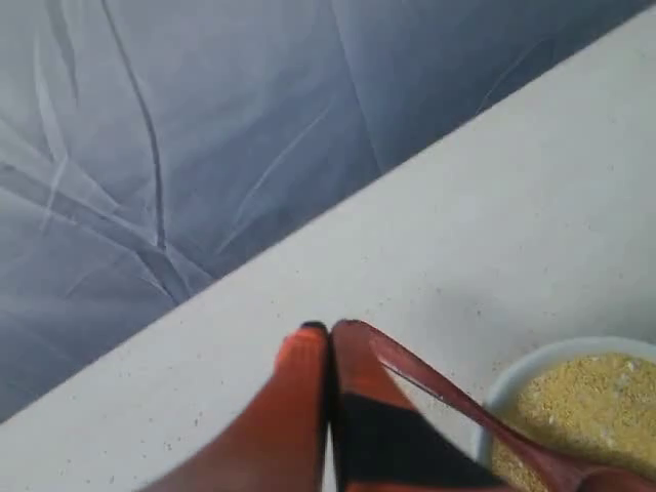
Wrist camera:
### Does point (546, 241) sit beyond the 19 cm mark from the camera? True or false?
True.

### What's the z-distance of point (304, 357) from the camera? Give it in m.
About 0.097 m.

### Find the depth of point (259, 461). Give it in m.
About 0.065 m.

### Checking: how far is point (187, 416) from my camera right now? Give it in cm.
About 33.8 cm.

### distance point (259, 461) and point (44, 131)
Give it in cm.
About 39.6 cm.

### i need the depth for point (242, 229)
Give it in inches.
About 22.5 in.

